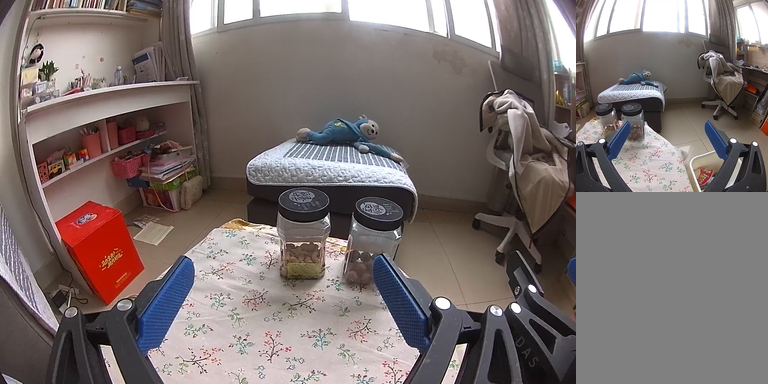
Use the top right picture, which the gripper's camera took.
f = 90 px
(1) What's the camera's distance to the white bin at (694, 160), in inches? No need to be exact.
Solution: 11 inches
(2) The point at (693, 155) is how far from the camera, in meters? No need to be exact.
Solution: 0.55 meters
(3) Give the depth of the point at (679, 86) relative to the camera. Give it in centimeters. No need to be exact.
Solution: 133 centimeters
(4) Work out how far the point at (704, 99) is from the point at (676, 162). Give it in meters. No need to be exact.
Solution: 1.32 meters
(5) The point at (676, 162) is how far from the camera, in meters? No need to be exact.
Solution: 0.28 meters
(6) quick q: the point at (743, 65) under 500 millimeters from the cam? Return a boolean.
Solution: false
